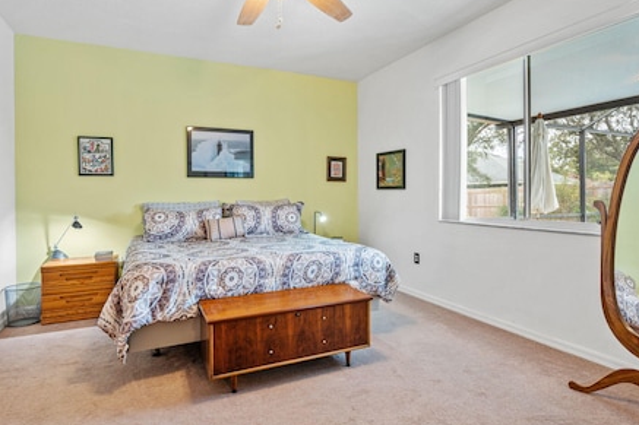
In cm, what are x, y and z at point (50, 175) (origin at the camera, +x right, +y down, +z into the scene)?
(-262, -36, 368)

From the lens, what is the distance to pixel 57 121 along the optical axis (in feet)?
12.1

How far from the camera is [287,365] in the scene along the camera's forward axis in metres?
2.55

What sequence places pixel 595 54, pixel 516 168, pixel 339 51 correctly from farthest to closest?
pixel 339 51
pixel 516 168
pixel 595 54

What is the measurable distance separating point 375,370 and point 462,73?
2.61m

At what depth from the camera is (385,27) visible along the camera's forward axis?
11.2ft

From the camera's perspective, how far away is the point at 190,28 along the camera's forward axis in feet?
11.1

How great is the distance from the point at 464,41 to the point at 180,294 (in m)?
3.14

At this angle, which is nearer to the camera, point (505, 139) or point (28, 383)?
point (28, 383)

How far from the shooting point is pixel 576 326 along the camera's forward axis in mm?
2658

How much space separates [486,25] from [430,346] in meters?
2.65

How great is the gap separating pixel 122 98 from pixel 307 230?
101 inches

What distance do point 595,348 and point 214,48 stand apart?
4.11 metres

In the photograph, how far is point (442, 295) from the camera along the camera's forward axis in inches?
149

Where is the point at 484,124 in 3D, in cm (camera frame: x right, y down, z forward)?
(156, -84, 360)

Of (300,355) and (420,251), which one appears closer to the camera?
(300,355)

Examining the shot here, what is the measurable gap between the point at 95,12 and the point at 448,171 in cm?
343

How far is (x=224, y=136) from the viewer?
4.36 metres

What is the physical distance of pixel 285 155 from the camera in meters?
4.71

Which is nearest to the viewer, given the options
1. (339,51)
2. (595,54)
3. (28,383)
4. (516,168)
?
(28,383)

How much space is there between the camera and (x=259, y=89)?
14.9 feet

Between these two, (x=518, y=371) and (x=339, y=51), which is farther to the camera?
(x=339, y=51)

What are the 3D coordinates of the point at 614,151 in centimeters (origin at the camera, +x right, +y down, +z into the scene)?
(197, -41, 255)
